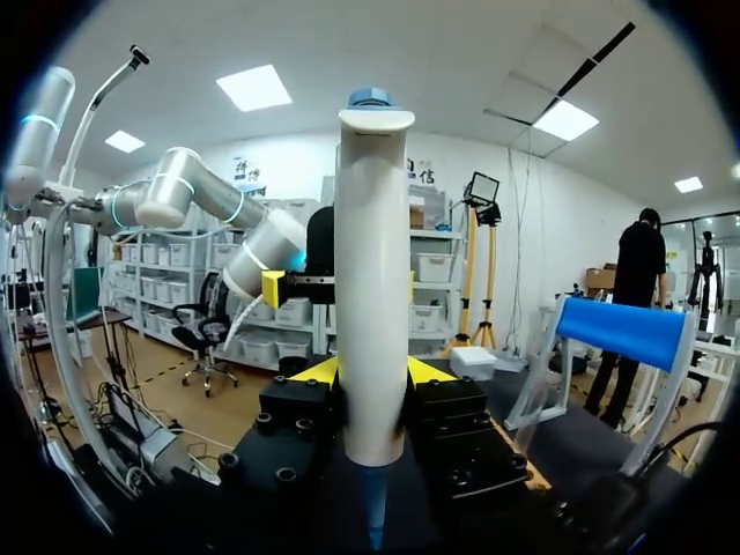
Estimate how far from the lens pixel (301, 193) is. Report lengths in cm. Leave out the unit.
245.5
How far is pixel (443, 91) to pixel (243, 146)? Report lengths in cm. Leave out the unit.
242.0
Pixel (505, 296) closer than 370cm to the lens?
yep
